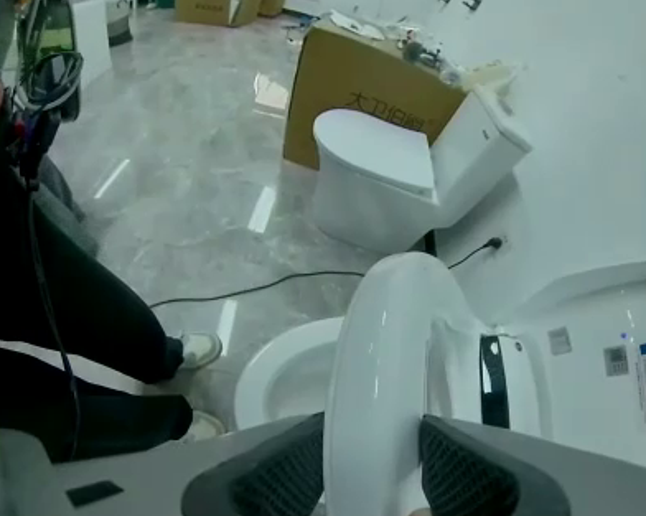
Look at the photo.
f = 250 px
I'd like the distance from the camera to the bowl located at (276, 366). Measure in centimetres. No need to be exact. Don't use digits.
Forty-one centimetres
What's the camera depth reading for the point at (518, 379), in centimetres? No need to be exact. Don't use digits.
Thirty-four centimetres
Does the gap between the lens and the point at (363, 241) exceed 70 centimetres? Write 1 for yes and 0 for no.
1
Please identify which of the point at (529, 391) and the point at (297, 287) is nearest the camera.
The point at (529, 391)
